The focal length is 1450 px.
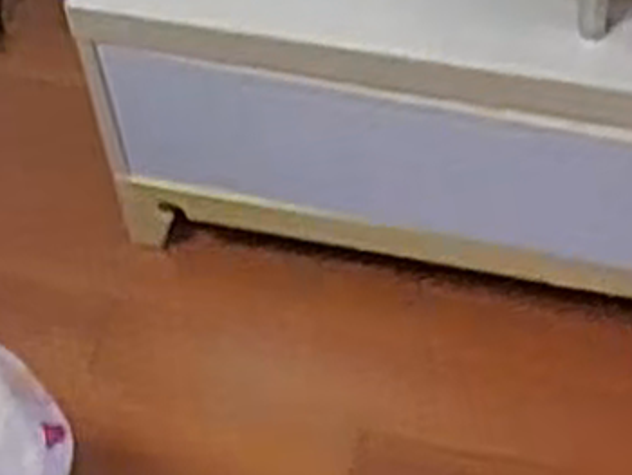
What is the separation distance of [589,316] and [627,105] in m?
0.329

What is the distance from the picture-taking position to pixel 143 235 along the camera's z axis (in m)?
1.561

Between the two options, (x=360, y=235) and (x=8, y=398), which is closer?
(x=8, y=398)

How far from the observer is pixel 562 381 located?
147.9 cm

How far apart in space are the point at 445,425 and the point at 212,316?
10.89 inches

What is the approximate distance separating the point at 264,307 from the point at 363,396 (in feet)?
0.475

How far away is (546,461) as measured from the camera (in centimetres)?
147.3

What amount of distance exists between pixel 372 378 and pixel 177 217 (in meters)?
0.270

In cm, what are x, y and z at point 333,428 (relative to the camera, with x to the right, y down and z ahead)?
(1.8, 20.0, 151.3)

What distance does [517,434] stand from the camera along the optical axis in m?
1.479

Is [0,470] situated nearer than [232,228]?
Yes

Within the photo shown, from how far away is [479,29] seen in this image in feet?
4.175

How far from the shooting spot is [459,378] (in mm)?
1494

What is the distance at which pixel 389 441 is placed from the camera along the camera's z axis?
148.4 centimetres

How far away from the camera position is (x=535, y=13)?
126.2 cm

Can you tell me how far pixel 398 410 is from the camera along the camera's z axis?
59.11 inches

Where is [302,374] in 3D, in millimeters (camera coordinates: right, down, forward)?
(-14, 145, 1532)

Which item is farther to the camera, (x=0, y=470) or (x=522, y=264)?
(x=522, y=264)

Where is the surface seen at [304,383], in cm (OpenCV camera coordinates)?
(-1.2, 15.4, 152.9)

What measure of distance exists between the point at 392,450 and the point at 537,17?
478mm

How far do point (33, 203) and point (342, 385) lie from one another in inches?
16.82
